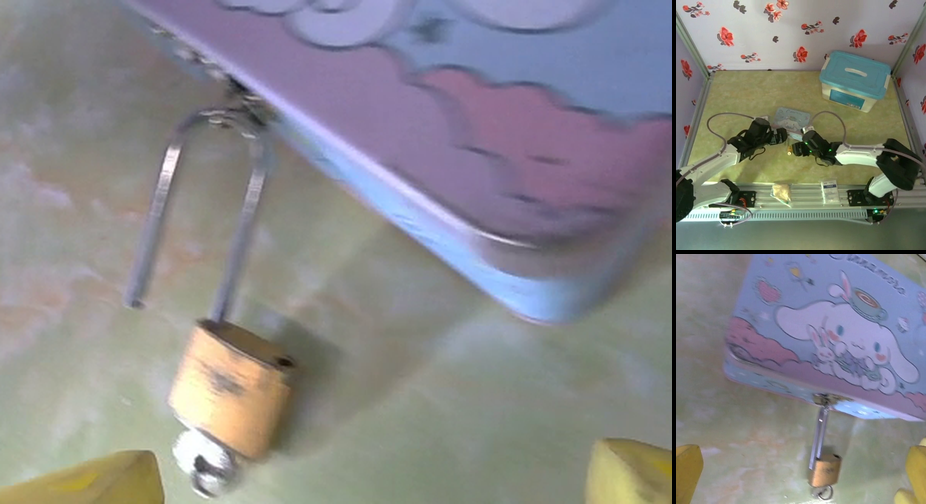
Question: What's the camera depth reading for the surface at (286, 307)?
Answer: 16.8 cm

Question: Determine the distance from the padlock seen at (232, 386) to the surface at (539, 495).
Answer: 7.6 cm

Question: the surface at (595, 174) or the surface at (539, 495) nearer to camera
Answer: the surface at (595, 174)

Question: I'd like the distance from the camera to the padlock seen at (232, 386).
Answer: 14.9 cm

Question: How far do you reckon the surface at (661, 37) is from the surface at (595, 174)?
Answer: 2.1 cm

